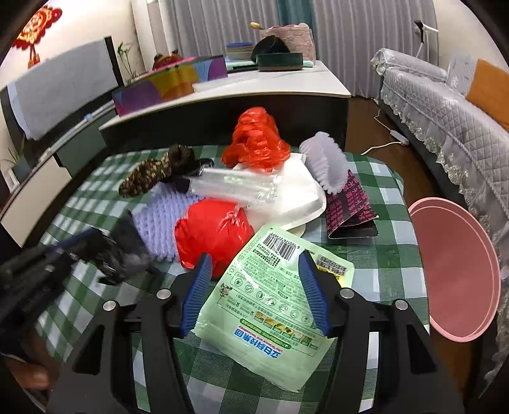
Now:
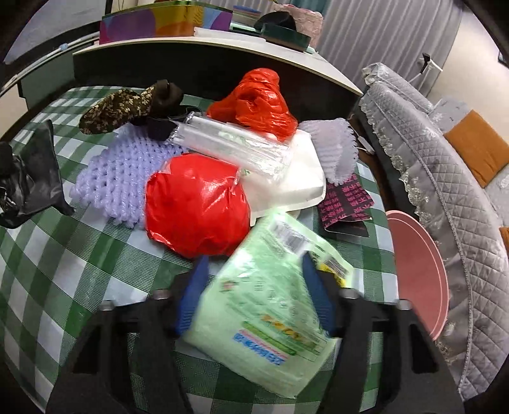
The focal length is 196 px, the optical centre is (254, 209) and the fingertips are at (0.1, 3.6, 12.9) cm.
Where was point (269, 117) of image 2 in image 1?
[254, 155]
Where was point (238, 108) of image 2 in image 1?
[238, 151]
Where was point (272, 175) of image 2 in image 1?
[267, 202]
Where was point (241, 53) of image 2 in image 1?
[234, 98]
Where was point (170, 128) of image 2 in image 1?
[187, 183]
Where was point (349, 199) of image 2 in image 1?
[349, 204]
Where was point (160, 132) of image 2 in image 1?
[183, 186]
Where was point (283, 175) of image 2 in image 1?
[277, 200]
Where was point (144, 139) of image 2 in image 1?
[174, 193]
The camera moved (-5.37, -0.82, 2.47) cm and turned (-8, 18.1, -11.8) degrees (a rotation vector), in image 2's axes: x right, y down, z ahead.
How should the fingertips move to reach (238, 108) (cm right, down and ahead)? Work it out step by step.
In image 1: (238, 151)
Lens distortion: significant, but it mostly cancels in the depth
With the camera's turn undone = (238, 151) rotated by (8, -18.1, 11.8) degrees = (187, 105)
Shift in x = 187 - 238 = -51 px
Pixels from centre = 187 - 254 = -67 px
Depth = (focal length * move right - pixels from centre * move ahead) / shift = (196 * (-5.37) - (-67) * 2.47) / (-51) = (-1052.52 - (-165.49)) / (-51) = -887.03 / (-51) = 17.4 cm
Right of the camera ≈ -1.6 cm
Down from the camera ≈ -9.9 cm
Offset = (right, down, depth) - fingertips = (-1.6, -9.9, 17.4) - (0.1, 3.6, 12.9) = (-1.7, -13.5, 4.5) cm
Between the fingers? no
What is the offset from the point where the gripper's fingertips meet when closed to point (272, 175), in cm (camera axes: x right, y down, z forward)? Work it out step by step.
In image 1: (267, 202)
Lens distortion: small
With the camera's turn undone = (267, 202) rotated by (8, -18.1, 11.8) degrees = (208, 170)
Shift in x = 208 - 272 = -64 px
Pixels from centre = 208 - 254 = -46 px
Depth = (focal length * move right - pixels from centre * move ahead) / shift = (196 * (-5.37) - (-46) * 2.47) / (-64) = (-1052.52 - (-113.62)) / (-64) = -938.9 / (-64) = 14.7 cm
Right of the camera = (x - centre x) * depth / focal length = (272 - 254) * 14.7 / 196 = 1.3 cm
Down from the camera = (y - centre y) * depth / focal length = (175 - 209) * 14.7 / 196 = -2.5 cm
Offset = (right, down, depth) - fingertips = (1.3, -2.5, 14.7) - (0.1, 3.6, 12.9) = (1.2, -6.1, 1.8) cm
Between the fingers? no
